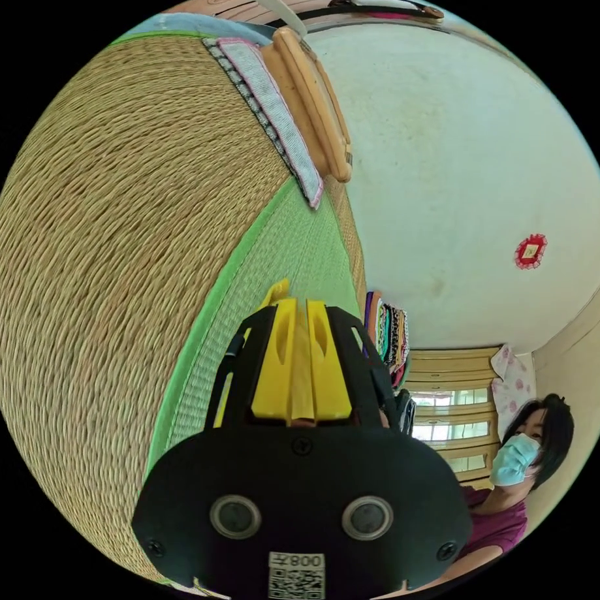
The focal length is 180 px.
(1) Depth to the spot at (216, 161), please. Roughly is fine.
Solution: around 18 centimetres
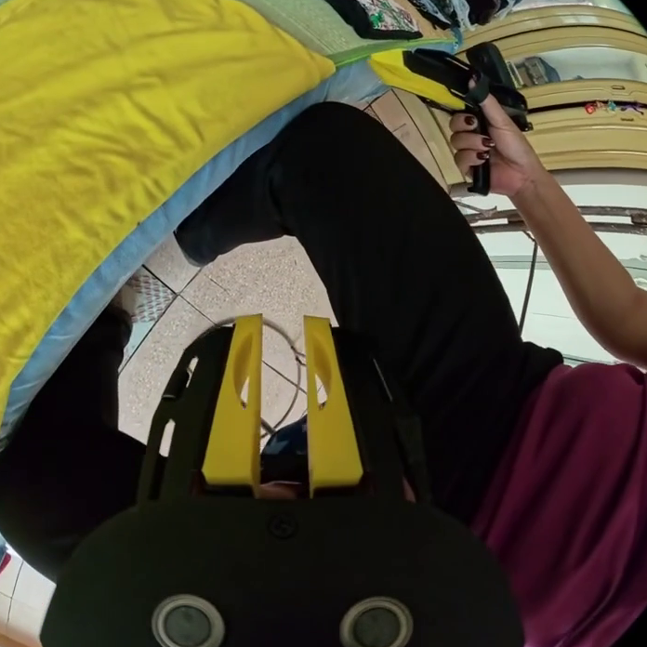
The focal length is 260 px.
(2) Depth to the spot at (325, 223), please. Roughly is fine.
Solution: around 36 centimetres
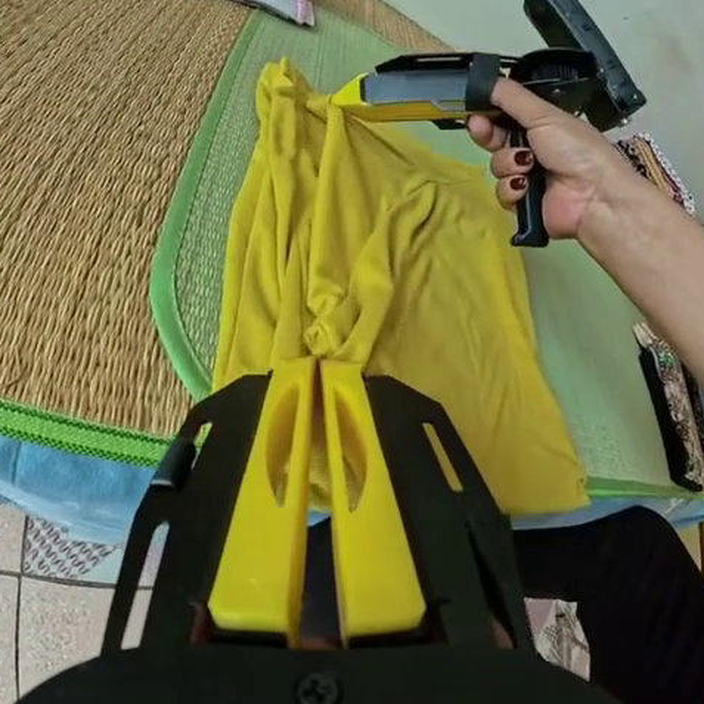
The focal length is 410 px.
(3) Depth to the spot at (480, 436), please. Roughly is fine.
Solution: around 43 centimetres
